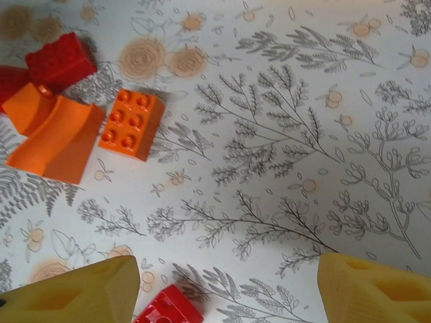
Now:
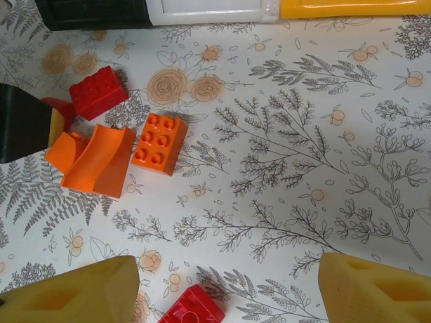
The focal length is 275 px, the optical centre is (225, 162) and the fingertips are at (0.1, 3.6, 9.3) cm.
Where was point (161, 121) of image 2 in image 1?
[134, 98]
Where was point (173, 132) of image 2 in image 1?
[147, 111]
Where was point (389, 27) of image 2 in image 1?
out of view
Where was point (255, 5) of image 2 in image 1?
out of view
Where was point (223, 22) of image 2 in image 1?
out of view
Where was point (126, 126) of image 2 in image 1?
[94, 104]
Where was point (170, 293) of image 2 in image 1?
[143, 293]
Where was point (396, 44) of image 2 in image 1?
[401, 18]
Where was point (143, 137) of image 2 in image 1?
[112, 116]
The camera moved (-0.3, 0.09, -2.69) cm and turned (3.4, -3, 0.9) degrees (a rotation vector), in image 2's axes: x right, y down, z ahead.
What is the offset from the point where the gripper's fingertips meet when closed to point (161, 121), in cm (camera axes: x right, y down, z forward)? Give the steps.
In image 1: (134, 98)
Lens distortion: small, but the parallax is too slight for a reliable depth
Depth ≈ 23.8 cm
Right of the camera = (x - centre x) × depth / focal length = (161 - 225) × 23.8 / 275 = -5.5 cm
Down from the camera = (y - centre y) × depth / focal length = (121 - 162) × 23.8 / 275 = -3.5 cm
From the fingertips = (right, down, depth) - fingertips = (-5.5, -3.5, 23.8) - (0.1, 3.6, 9.3) = (-5.6, -7.1, 14.5) cm
Would the fingertips close on that exact spot? no
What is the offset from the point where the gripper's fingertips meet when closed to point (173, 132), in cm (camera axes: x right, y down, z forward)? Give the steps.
In image 1: (147, 111)
Lens distortion: small
Corrected for the turn = (147, 111) rotated by (-3.4, 3, -0.9) degrees = (162, 129)
Shift in x = 162 - 173 = -11 px
Pixels from centre = 162 - 225 = -63 px
Depth = (focal length × move right - pixels from centre × move ahead) / shift = (275 × (-0.3) - (-63) × (-2.69)) / (-11) = (-82.5 - 169.47) / (-11) = -251.97 / (-11) = 22.9 cm
Right of the camera = (x - centre x) × depth / focal length = (173 - 225) × 22.9 / 275 = -4.3 cm
Down from the camera = (y - centre y) × depth / focal length = (132 - 162) × 22.9 / 275 = -2.5 cm
From the fingertips = (right, down, depth) - fingertips = (-4.3, -2.5, 22.9) - (0.1, 3.6, 9.3) = (-4.4, -6.1, 13.6) cm
Would the fingertips close on that exact spot? no
